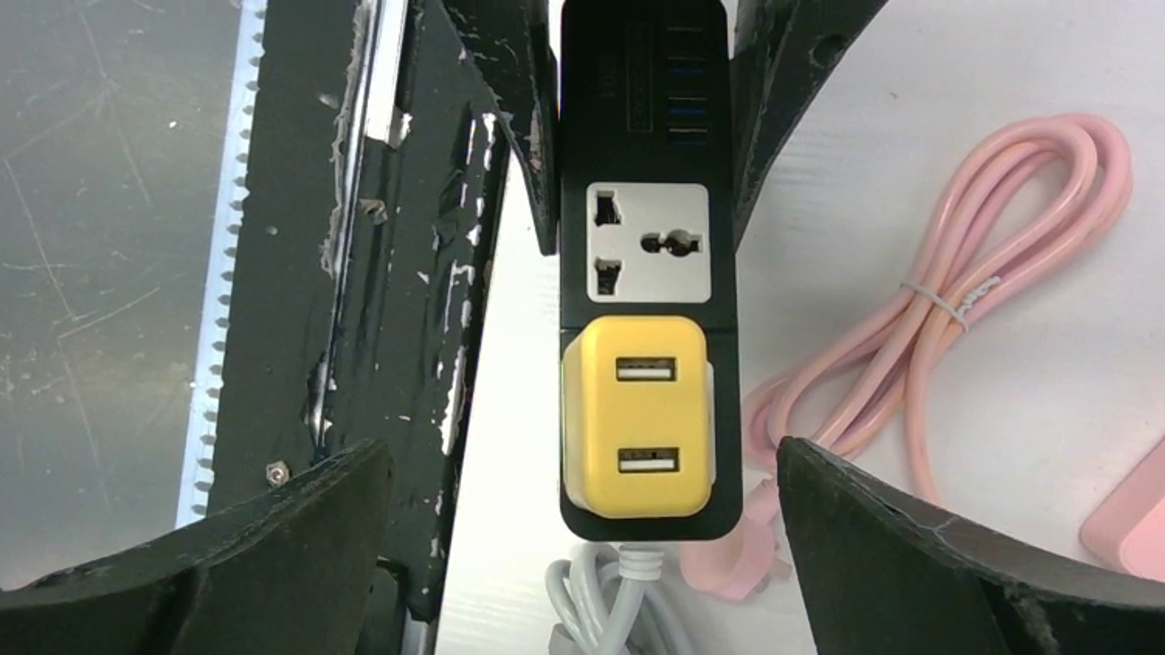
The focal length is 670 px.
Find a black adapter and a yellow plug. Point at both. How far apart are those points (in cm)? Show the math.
Black adapter: at (647, 272), depth ≈ 18.2 cm
Yellow plug: at (638, 427), depth ≈ 13.1 cm
Offset in the image plane ≈ 3.9 cm
Depth offset = 18.2 - 13.1 = 5.1 cm
Total distance = √(offset in the image plane² + depth offset²) = √(3.9² + 5.1²) = 6.4 cm
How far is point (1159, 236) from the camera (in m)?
0.248
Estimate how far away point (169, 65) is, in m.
0.307
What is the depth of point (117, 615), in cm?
6.4
